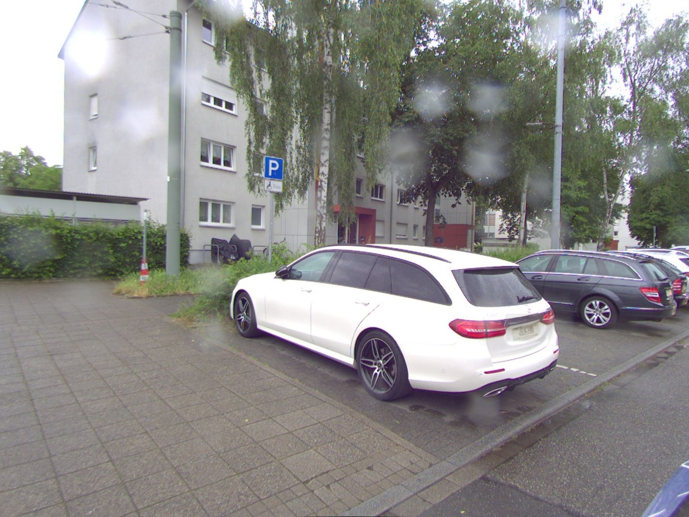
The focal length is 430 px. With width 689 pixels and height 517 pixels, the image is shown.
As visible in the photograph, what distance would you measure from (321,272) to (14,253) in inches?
394

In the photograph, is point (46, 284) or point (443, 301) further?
point (46, 284)

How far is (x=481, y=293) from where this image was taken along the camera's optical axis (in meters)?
3.80

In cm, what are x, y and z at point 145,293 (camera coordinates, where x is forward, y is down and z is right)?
(940, 73, -432)

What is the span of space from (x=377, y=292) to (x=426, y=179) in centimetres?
2021

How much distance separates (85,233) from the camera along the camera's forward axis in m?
12.1

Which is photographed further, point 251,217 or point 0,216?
point 251,217

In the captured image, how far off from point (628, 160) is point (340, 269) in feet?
92.8

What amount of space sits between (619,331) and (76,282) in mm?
12578

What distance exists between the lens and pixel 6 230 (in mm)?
10910

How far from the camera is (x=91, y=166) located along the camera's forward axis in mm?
22901

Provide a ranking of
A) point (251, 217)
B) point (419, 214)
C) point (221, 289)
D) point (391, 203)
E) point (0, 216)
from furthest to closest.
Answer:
point (419, 214), point (391, 203), point (251, 217), point (0, 216), point (221, 289)

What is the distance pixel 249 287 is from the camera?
6358 mm

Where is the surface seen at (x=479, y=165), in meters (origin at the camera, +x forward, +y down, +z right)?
(27.05, -5.73, 8.61)

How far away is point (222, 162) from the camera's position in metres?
20.5

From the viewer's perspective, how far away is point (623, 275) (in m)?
8.11

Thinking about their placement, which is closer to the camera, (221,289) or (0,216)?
(221,289)

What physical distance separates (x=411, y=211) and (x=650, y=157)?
17.2m

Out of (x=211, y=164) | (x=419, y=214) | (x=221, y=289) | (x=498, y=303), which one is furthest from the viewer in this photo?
(x=419, y=214)

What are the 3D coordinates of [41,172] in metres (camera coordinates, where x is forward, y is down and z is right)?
(55.01, -10.47, -38.61)

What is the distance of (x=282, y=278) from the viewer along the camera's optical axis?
579 centimetres

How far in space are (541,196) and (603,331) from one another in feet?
82.2

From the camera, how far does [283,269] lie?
5680 mm
